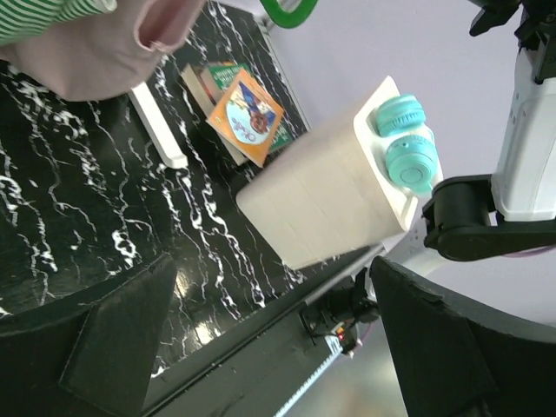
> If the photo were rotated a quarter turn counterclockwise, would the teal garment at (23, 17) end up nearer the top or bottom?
bottom
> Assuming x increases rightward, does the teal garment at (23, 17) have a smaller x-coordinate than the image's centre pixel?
yes
